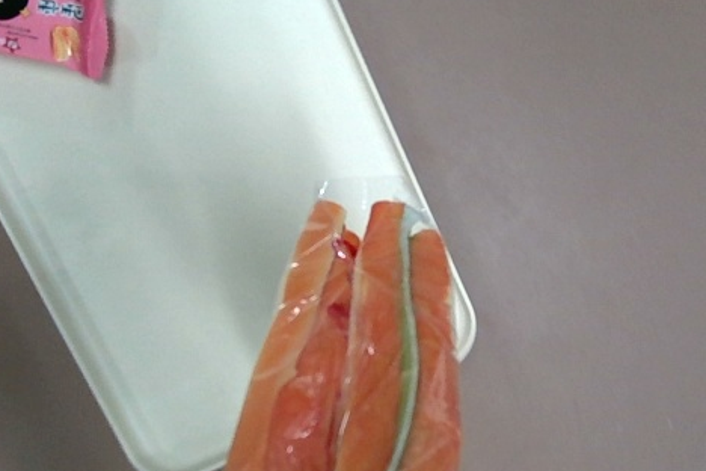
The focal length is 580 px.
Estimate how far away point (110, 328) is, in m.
0.41
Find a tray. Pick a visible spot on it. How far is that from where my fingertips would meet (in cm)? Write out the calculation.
Where the fingertips would meet: pixel (362, 452), depth ≈ 15.5 cm
Tray: pixel (153, 190), depth ≈ 39.9 cm
Forward = object depth − fingertip depth = 39.9 − 15.5 = 24.4 cm
Right of the fingertips ≈ -15.9 cm
Down from the fingertips ≈ -9.6 cm
Total distance = √(forward² + right² + down²) = √(24.4² + (-15.9)² + (-9.6)²) = 30.7 cm
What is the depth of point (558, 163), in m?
0.41
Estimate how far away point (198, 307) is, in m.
0.41
